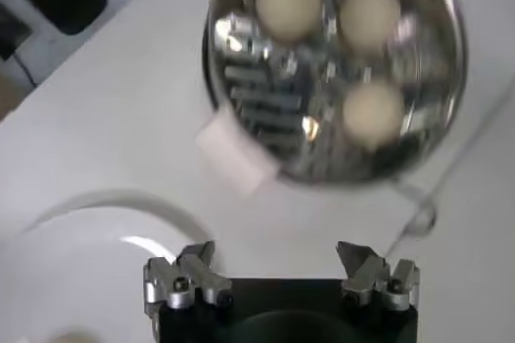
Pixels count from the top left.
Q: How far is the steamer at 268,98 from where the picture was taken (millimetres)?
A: 383 millimetres
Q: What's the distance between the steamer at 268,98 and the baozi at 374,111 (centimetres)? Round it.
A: 12 centimetres
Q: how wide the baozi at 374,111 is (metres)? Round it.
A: 0.07 metres
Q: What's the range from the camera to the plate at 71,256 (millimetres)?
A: 454 millimetres
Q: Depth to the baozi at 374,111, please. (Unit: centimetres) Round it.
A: 37 centimetres
